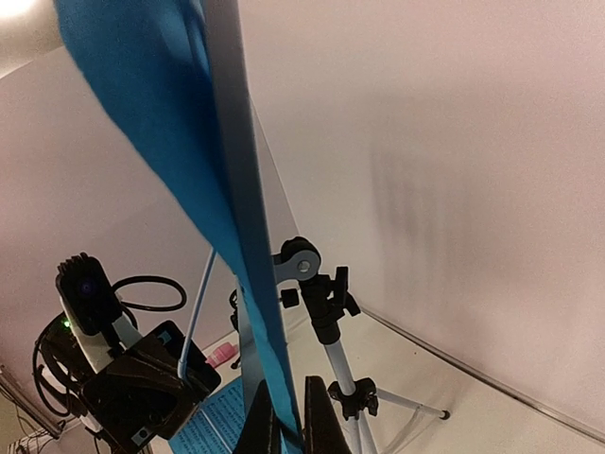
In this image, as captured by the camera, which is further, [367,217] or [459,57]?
[367,217]

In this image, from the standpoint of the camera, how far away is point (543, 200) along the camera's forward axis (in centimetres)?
34.8

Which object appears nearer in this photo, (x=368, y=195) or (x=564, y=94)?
(x=564, y=94)

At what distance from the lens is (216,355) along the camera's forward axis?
87.7 cm

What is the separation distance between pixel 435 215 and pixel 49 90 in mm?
895

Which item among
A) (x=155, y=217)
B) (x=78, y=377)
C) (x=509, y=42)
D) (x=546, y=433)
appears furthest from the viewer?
(x=155, y=217)

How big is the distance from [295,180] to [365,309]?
0.429 meters

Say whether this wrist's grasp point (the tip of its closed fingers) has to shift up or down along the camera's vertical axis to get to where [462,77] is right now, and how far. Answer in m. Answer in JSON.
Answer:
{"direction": "up", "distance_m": 0.255}

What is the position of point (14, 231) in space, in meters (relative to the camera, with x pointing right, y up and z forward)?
(-0.704, -0.009, 0.603)

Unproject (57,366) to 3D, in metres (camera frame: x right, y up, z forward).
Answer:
(-0.219, -0.127, 0.223)

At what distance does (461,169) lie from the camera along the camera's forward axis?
0.447 metres

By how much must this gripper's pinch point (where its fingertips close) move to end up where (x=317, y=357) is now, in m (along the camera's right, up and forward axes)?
(0.056, -0.289, 0.718)

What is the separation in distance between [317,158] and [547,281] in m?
0.559

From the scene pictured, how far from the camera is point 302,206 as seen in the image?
949 mm

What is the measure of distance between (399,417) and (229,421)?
1.325ft

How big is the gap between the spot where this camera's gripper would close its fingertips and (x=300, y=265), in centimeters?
16.8

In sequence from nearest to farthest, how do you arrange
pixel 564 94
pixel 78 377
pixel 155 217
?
1. pixel 78 377
2. pixel 564 94
3. pixel 155 217

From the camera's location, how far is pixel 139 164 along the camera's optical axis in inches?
29.63

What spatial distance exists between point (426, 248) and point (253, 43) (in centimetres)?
63.3

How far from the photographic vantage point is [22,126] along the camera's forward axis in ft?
1.840

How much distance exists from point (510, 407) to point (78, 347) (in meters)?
0.729

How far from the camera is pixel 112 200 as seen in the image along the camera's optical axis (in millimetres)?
736

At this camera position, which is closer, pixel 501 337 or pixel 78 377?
pixel 78 377

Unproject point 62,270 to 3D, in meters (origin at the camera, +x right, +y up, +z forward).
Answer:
(-0.155, -0.029, 0.177)

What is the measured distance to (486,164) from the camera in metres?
0.405

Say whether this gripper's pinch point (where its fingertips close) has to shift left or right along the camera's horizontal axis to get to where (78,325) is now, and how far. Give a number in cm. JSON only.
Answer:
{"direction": "left", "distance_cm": 15.2}

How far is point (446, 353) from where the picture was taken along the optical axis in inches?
26.75
